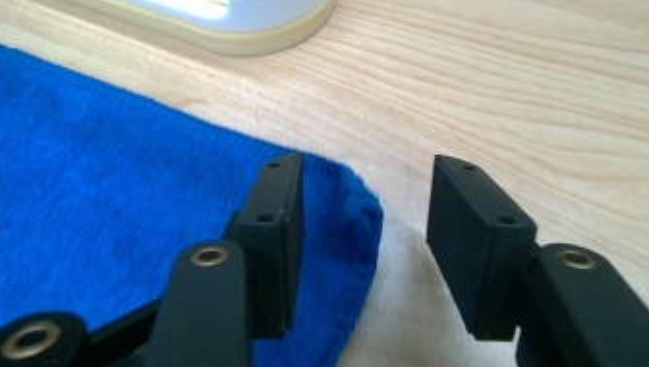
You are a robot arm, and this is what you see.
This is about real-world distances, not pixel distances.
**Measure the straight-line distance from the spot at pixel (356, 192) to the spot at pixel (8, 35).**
15.4 cm

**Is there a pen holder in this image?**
No

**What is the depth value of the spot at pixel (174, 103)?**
14.4 cm

